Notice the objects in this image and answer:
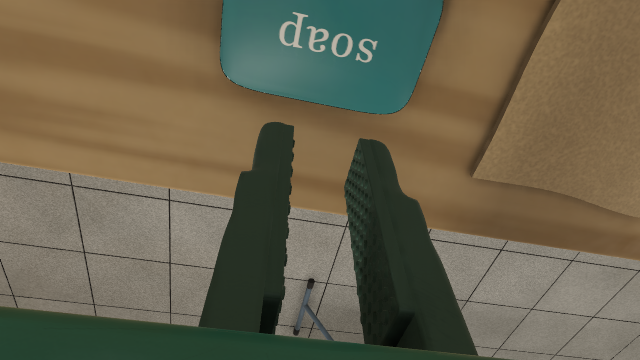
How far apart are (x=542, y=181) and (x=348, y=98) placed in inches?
6.80

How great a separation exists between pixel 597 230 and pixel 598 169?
0.07m

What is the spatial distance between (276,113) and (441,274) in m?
0.18

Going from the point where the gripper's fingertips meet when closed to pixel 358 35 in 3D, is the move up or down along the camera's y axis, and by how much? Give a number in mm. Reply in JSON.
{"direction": "up", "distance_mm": 54}

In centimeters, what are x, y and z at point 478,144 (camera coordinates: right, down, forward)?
(11.1, -2.5, 26.2)

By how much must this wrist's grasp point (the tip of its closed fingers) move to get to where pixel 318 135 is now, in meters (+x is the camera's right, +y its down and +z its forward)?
(-0.001, -0.014, 0.110)

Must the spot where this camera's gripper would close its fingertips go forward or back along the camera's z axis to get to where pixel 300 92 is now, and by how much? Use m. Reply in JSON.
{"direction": "forward", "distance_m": 0.051}

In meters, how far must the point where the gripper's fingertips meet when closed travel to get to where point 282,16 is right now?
0.07

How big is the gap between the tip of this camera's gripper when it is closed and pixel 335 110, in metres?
0.10

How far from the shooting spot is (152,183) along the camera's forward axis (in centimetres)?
27.4

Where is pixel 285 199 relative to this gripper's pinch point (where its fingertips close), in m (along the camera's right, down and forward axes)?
(-0.008, 0.021, -0.054)

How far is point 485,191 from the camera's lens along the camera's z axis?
28.5 centimetres

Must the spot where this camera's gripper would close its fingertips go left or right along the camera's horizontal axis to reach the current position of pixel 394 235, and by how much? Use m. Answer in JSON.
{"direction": "right", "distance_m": 0.018}

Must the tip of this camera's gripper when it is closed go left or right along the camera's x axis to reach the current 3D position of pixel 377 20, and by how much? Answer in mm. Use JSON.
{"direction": "right", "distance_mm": 27}

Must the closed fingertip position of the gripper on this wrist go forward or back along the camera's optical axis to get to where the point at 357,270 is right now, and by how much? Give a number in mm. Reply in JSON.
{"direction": "back", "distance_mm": 41}

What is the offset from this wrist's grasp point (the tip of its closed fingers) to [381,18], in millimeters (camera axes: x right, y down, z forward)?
(29, -60, 31)

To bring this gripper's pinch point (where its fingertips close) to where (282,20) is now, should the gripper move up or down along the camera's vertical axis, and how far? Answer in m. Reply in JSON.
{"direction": "up", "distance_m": 0.059}

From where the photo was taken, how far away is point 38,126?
0.808 ft

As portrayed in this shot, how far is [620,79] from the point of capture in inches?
9.20

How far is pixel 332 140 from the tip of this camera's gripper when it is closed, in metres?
0.11
